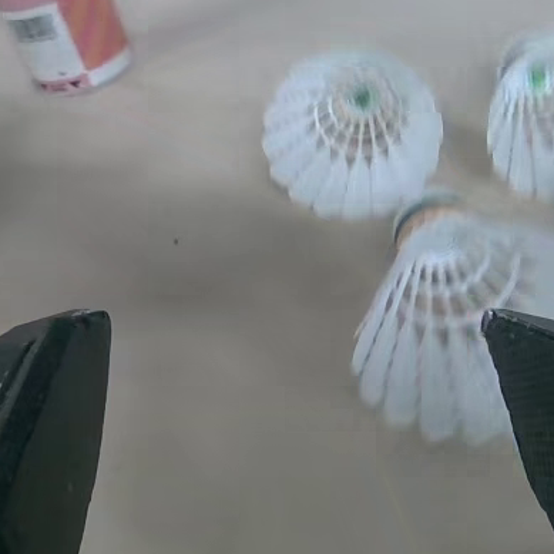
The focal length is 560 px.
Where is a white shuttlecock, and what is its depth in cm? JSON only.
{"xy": [351, 140], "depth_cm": 21.7}
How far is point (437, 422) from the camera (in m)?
0.148
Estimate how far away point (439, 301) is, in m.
0.169
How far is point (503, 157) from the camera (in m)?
0.202
